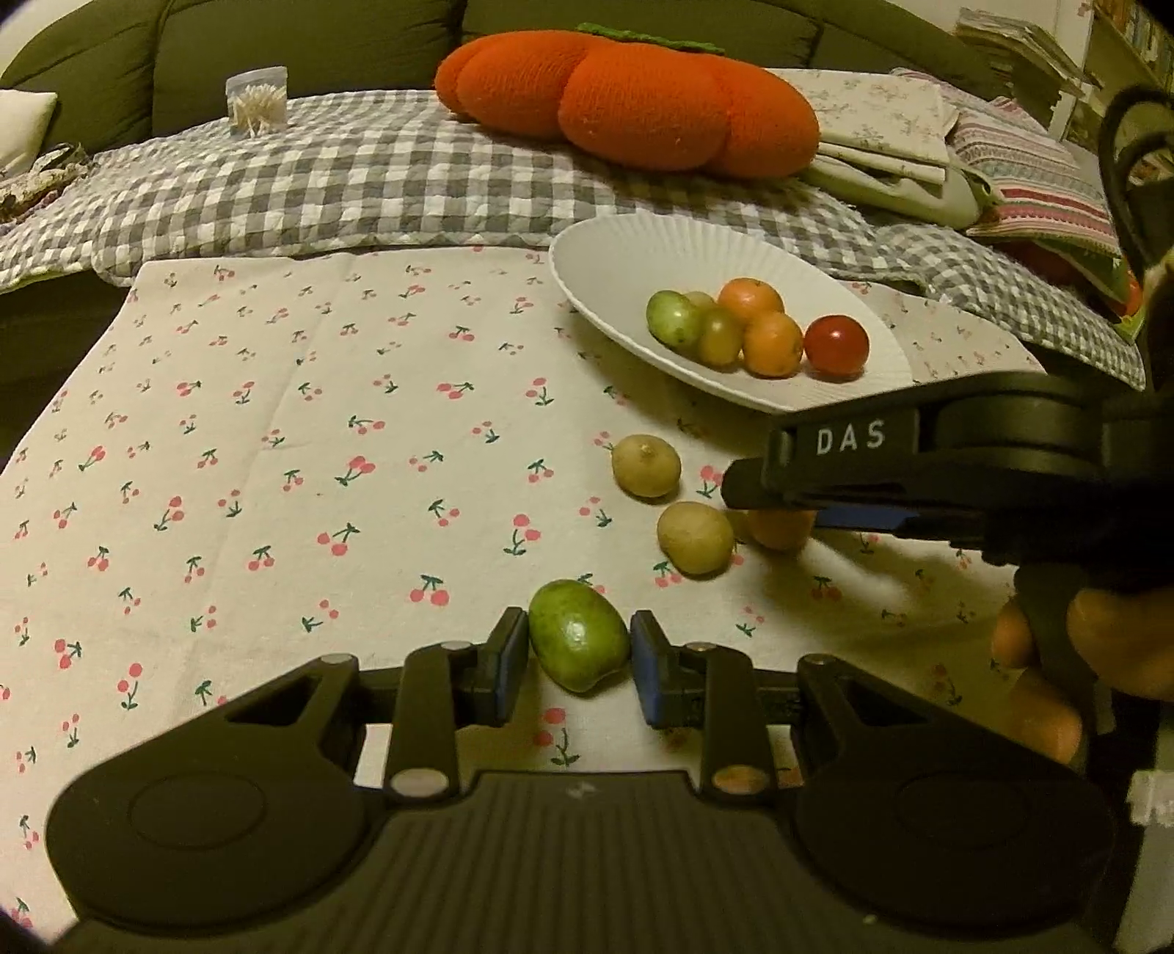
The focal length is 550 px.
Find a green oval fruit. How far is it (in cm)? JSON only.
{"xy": [580, 644], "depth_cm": 14.3}
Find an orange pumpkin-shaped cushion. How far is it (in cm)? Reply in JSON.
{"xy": [632, 96], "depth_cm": 30.6}
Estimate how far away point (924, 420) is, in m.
0.088
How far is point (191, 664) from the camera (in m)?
0.143
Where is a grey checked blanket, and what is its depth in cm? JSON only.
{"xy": [316, 191], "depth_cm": 31.6}
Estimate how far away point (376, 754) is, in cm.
13.4
